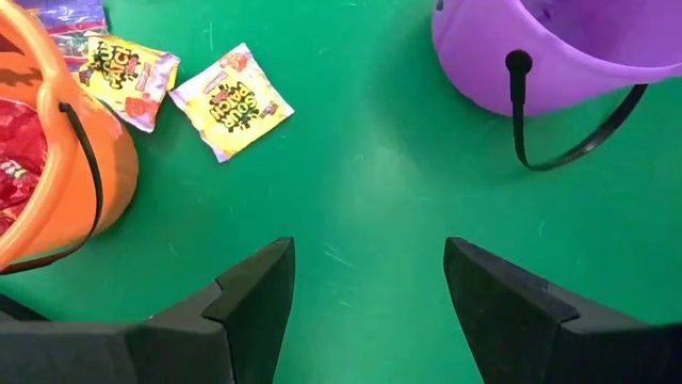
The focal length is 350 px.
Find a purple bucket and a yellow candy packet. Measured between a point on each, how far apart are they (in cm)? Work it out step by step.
Purple bucket: pixel (602, 44), depth ≈ 28.9 cm
Yellow candy packet: pixel (228, 99), depth ≈ 29.7 cm
Offset in the image plane ≈ 32.2 cm
Depth offset = 29.7 − 28.9 = 0.8 cm
Distance = √(offset in the image plane² + depth offset²) = √(32.2² + 0.8²) = 32.2 cm
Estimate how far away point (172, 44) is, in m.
0.308
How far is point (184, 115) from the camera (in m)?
0.303
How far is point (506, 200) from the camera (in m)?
0.315
